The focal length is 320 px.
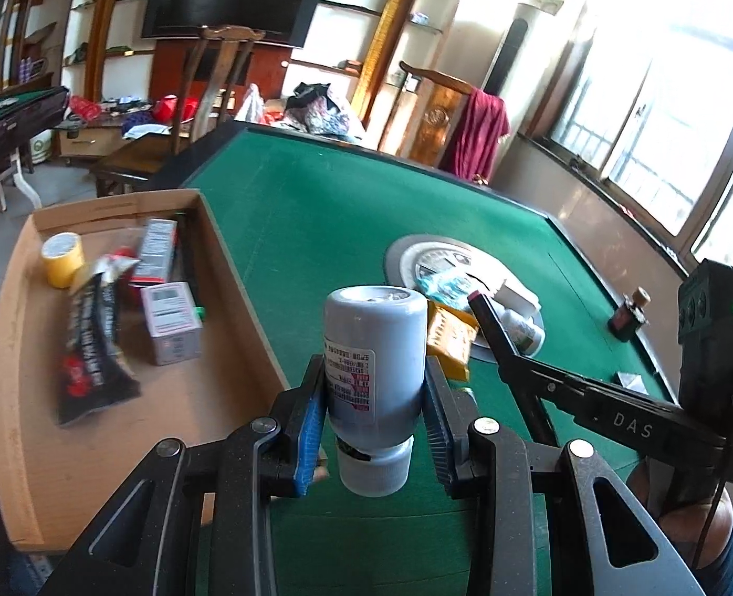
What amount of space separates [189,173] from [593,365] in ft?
2.145

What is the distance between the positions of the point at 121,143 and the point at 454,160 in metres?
2.066

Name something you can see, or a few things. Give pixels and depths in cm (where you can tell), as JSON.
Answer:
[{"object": "cardboard box", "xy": [229, 281], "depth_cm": 24.9}, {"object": "white bottle", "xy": [374, 351], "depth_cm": 9.4}, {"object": "yellow tape roll", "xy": [61, 258]}, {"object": "black snack bag", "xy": [90, 339]}, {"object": "small dark bottle", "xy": [629, 314], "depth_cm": 43.2}]

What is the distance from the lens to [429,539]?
0.175 meters

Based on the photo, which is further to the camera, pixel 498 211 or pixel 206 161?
pixel 498 211

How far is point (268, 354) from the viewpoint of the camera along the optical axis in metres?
0.205

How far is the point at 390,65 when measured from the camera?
1.761 metres

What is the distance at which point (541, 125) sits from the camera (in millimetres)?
1732

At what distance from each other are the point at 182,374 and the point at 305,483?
17.4 cm

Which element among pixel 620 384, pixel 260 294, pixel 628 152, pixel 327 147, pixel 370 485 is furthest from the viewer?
pixel 628 152

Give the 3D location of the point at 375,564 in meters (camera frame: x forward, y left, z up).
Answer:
(0.155, -0.005, -0.168)

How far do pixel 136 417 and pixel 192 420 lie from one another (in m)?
0.042

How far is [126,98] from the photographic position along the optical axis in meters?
1.632

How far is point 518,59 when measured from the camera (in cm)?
140.1

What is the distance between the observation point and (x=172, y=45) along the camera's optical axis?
148.1 centimetres

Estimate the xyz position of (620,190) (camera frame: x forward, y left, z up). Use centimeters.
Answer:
(124.2, -131.6, 55.1)

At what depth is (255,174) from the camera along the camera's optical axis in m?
0.470

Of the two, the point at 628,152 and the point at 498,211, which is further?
the point at 628,152
